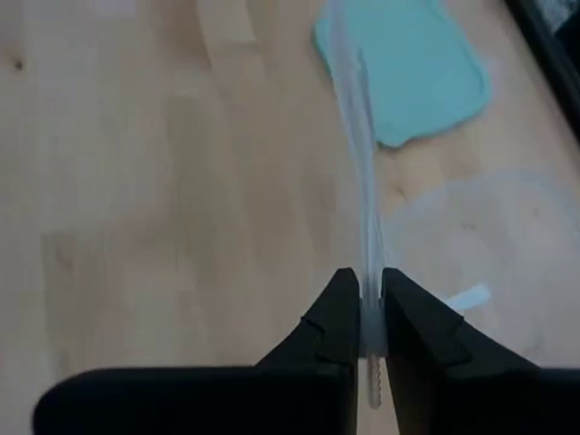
<question>So how much further back is pixel (435, 62) than pixel (235, 133), then?
[A] 3cm
[B] 1cm
[C] 12cm
[D] 6cm</question>
<answer>D</answer>
<question>Would you say pixel (540, 172) sits under 80cm away from the camera?
[A] No
[B] Yes</question>
<answer>B</answer>
<question>how far away is pixel (35, 247) from the camera in this shot
[A] 42cm
[B] 26cm
[C] 67cm</question>
<answer>B</answer>
<question>depth from camera for pixel (421, 47)
[A] 121cm
[B] 37cm
[C] 55cm
[D] 81cm</question>
<answer>B</answer>
